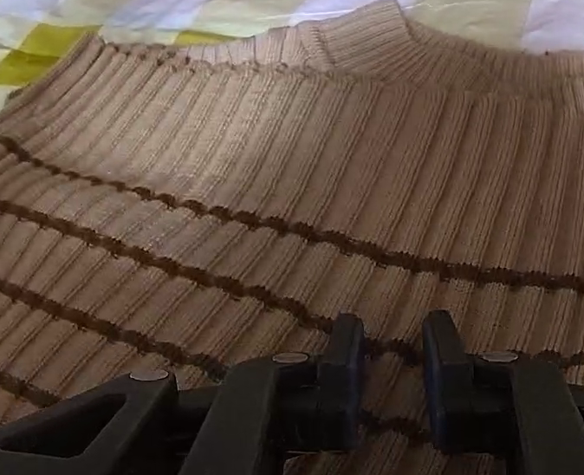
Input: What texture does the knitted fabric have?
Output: Ribbed, with raised parallel ridges
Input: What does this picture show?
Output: A black two-fingered gripper is over a beige ribbed knit garment with dark brown stripes, which lies on a white and yellow-green patterned cloth.
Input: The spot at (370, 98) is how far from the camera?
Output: Maybe 23.0 centimeters.
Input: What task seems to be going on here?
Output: The gripper seems to be handling a piece of clothing, perhaps to fold or spread it.
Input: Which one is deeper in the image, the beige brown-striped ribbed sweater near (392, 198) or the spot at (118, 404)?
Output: It would be the beige brown-striped ribbed sweater near (392, 198).
